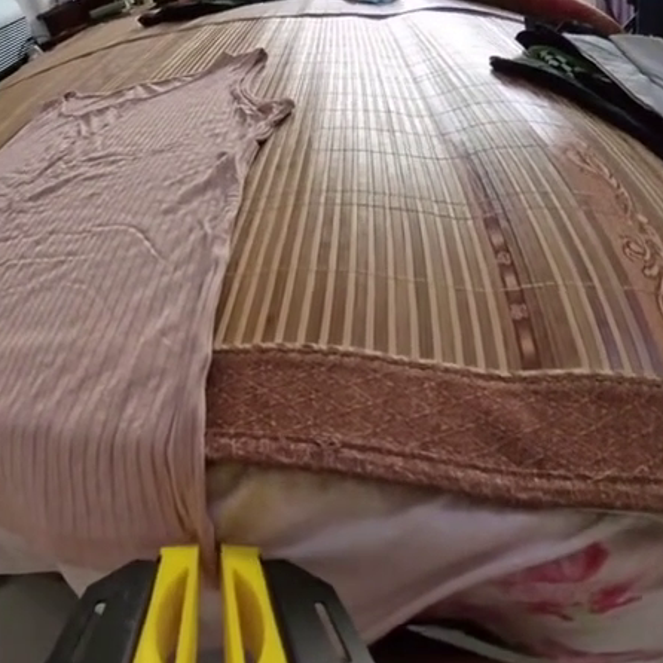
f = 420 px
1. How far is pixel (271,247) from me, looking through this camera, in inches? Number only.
11.9
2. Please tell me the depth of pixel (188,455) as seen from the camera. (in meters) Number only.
0.182
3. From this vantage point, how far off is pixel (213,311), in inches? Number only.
9.9
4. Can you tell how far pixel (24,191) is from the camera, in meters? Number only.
0.427
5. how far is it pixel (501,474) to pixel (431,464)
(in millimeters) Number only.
34
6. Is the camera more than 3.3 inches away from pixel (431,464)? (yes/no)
yes
